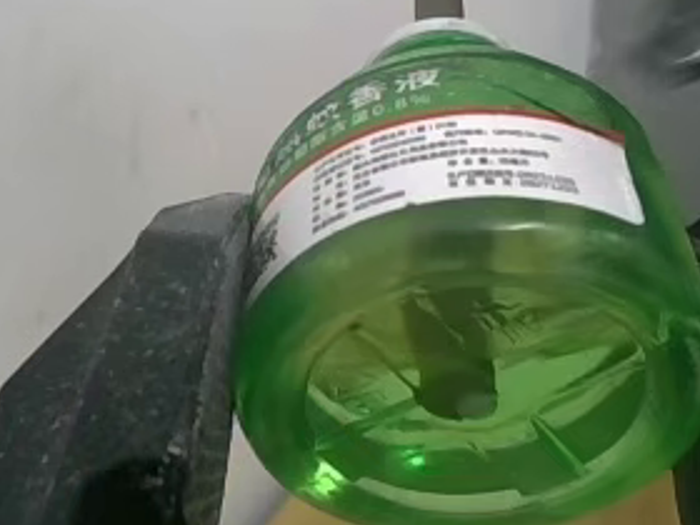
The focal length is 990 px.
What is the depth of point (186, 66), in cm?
33.7
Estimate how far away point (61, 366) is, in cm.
6.9
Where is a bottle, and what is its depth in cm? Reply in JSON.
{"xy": [476, 346], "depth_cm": 7.8}
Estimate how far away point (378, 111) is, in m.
0.09
